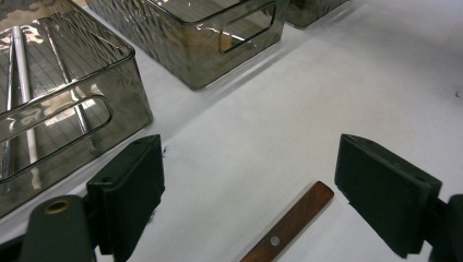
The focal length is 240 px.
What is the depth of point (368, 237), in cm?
17.0
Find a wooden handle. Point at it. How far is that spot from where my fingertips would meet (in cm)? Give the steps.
Where the fingertips would meet: at (251, 147), depth ≈ 11.4 cm
Wooden handle: at (313, 200), depth ≈ 17.6 cm
Forward = object depth - fingertip depth = 17.6 - 11.4 = 6.2 cm
Right of the fingertips ≈ 5.2 cm
Down from the fingertips ≈ 4.4 cm
Total distance = √(forward² + right² + down²) = √(6.2² + 5.2² + 4.4²) = 9.2 cm
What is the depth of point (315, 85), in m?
0.26
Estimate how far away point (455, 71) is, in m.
0.29
